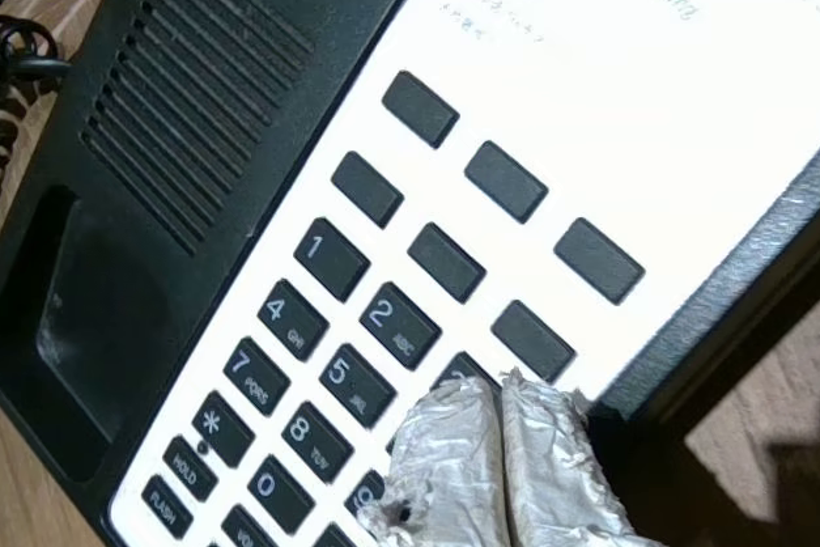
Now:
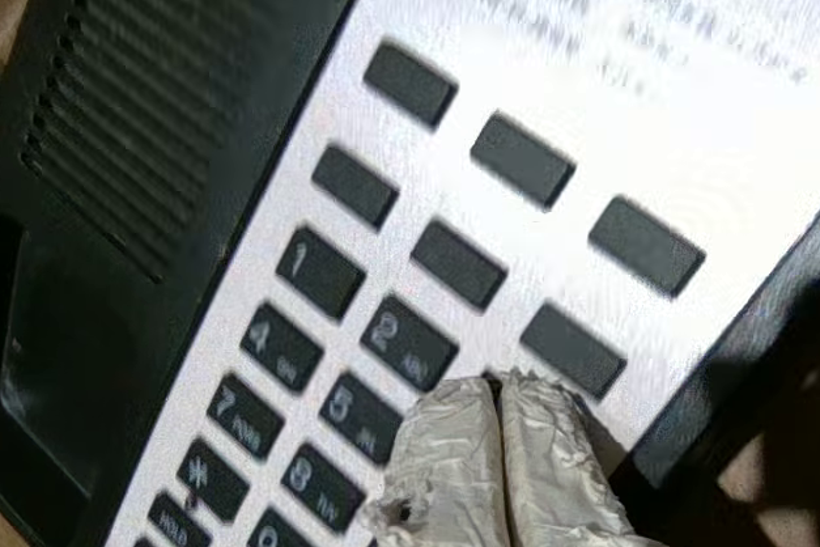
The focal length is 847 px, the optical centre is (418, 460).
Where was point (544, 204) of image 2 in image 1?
[520, 220]
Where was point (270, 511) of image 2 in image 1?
[269, 458]
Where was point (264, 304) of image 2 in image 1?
[282, 281]
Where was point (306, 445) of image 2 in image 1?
[306, 404]
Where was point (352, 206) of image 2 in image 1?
[363, 205]
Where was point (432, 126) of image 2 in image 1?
[434, 146]
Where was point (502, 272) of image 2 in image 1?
[481, 272]
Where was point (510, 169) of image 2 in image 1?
[495, 188]
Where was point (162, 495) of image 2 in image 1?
[178, 440]
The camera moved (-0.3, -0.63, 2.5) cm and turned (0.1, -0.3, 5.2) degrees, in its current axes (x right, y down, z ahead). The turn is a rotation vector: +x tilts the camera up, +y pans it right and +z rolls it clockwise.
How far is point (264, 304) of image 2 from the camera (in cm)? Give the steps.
Same point in image 1: (282, 281)
Lens distortion: small
Corrected for the turn = (282, 281) rotated by (-0.1, 0.3, -5.2) degrees = (271, 296)
Disparity in y = 296 − 304 = -8 px, too small to triangulate
Depth ≈ 15.8 cm
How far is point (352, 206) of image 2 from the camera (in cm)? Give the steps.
Same point in image 1: (363, 205)
Lens distortion: small
Corrected for the turn = (363, 205) rotated by (-0.1, 0.3, -5.2) degrees = (345, 213)
Disparity in x = 345 − 352 = -7 px, too small to triangulate
Depth ≈ 14.7 cm
